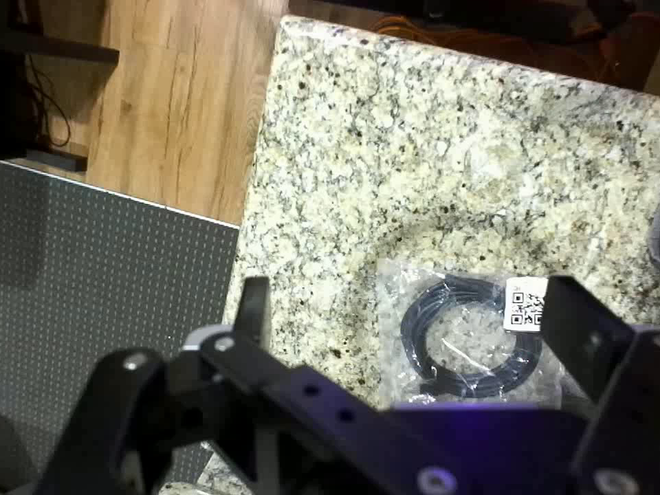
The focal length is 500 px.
### Estimate the real-world distance between the spot at pixel 358,97 and the granite counter at 368,137.
3.8 centimetres

### I want to know how far the spot at pixel 156,339 is from the camera.
156.5 centimetres

### What's farther from the viewpoint: the spot at pixel 299,432 or the granite counter at 368,137?
the granite counter at 368,137

### depth from camera for the spot at pixel 619,254
47.4 centimetres

### Give the depth of the spot at pixel 109,115 relative to the camera.
141.2 centimetres

### How far is the spot at pixel 109,115 from the spot at pixel 156,339?
68.3 centimetres

### Of the spot at pixel 358,97 and the spot at pixel 56,379, which has the smaller depth?
the spot at pixel 358,97

